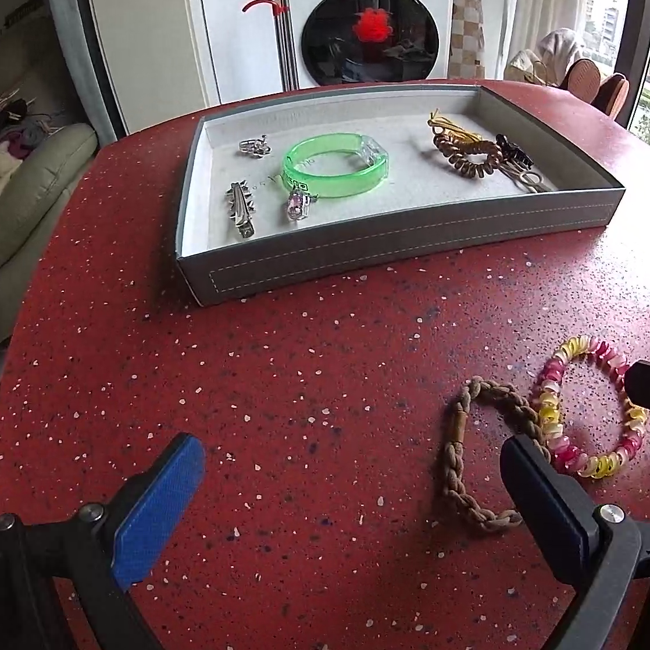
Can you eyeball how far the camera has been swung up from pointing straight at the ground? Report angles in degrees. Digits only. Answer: 37
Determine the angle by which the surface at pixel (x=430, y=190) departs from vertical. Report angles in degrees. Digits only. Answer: 89
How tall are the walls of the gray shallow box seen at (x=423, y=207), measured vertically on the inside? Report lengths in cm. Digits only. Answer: 3.2
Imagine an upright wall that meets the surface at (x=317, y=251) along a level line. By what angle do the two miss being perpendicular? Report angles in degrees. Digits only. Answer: 86
